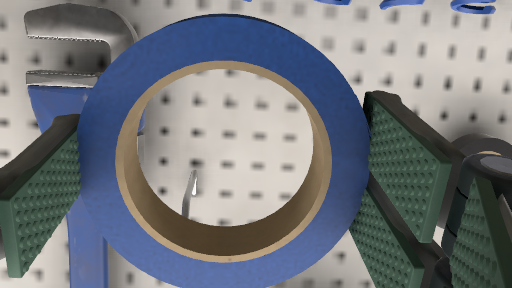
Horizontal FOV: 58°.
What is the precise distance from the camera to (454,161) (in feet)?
0.43

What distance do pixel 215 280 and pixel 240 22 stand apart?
0.342 feet

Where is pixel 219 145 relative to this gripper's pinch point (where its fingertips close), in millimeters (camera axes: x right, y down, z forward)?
(-18, -9, 199)

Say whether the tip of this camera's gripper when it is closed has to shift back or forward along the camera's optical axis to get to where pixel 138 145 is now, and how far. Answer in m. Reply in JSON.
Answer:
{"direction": "forward", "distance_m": 0.159}

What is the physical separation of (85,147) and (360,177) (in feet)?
0.34

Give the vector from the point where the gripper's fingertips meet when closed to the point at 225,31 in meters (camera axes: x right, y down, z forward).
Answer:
(0.001, -0.049, -0.016)

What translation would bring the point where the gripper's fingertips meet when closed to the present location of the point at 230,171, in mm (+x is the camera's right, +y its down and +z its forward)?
(-9, 12, 203)

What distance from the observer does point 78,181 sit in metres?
0.17

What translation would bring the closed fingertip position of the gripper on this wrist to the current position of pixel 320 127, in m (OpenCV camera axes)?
(0.036, -0.016, -0.004)

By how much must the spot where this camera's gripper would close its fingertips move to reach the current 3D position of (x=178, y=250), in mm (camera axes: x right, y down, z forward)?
(-20, 33, 10)

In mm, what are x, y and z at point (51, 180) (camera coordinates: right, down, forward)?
(-65, 12, 147)

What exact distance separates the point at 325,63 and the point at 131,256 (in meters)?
0.11

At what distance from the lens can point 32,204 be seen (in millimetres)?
132

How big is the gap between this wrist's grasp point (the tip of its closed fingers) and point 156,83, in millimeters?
41

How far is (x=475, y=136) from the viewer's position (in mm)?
362

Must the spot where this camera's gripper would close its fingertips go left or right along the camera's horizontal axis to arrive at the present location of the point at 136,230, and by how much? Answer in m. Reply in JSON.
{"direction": "left", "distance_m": 0.035}

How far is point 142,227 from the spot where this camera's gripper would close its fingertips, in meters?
0.04

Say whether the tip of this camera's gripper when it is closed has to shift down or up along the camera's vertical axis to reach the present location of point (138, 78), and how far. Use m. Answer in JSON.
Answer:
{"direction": "up", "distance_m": 0.033}

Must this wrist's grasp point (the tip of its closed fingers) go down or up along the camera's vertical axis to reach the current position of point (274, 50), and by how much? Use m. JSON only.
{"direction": "up", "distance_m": 0.043}

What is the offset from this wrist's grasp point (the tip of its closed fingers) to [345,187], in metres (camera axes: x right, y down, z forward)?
(0.047, 0.007, 0.004)
